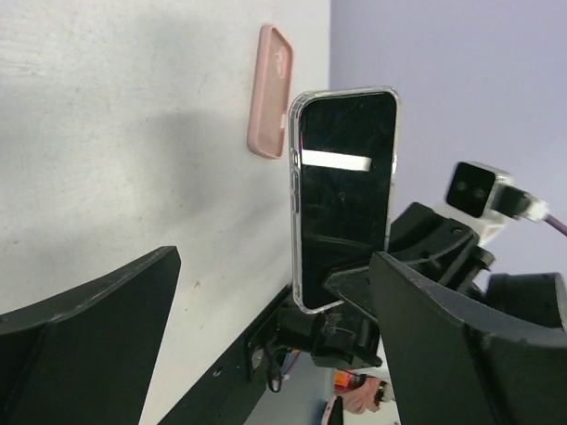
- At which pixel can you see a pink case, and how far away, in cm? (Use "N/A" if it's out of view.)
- (272, 90), 45 centimeters
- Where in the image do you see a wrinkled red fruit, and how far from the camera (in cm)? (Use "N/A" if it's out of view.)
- N/A
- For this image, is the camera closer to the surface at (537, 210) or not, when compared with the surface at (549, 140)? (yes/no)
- yes
